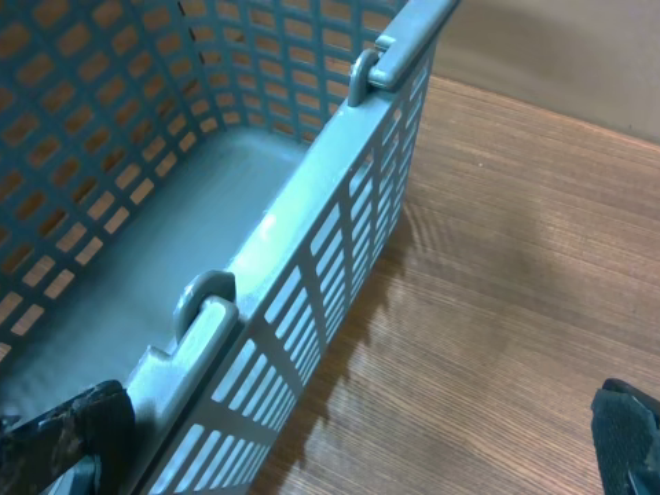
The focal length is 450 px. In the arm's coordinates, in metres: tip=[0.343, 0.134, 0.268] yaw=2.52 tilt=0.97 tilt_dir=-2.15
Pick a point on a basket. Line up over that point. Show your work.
Basket: at (167, 178)
Going straight down, the gripper lands at: (387, 472)
Error right in the image ≈ -0.223 m
Error up in the image ≈ 0.271 m
Image right, in the arm's axes = (cos(yaw), sin(yaw)) = (cos(2.52), sin(2.52)) = (-0.813, 0.582)
Image up, in the arm's axes = (-sin(yaw), cos(yaw)) = (-0.582, -0.813)
Move = error right × image right + error up × image up = -0.223 × (-0.813, 0.582) + 0.271 × (-0.582, -0.813) = (0.024, -0.350) m
New position = tip + move = (0.343, 0.134) + (0.024, -0.350) = (0.367, -0.216) m
Distance to move = √(0.024² + (-0.350)²) = 0.351 m
Lined up to begin with (within 0.02 m)? 0.351 ≥ 0.02, so no
